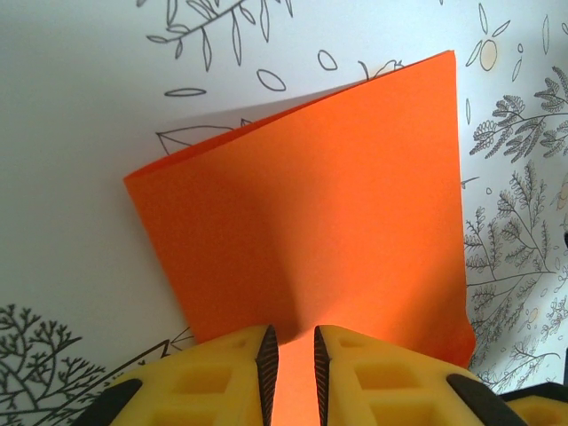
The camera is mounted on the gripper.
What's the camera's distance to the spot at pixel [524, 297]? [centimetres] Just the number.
17.5

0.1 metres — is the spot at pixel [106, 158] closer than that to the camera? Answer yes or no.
yes

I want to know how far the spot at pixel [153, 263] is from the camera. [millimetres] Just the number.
72

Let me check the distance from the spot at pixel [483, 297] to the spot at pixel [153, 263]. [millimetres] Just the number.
142

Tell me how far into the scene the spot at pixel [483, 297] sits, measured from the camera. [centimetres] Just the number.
15.1

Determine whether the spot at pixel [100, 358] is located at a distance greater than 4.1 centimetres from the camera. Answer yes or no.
yes

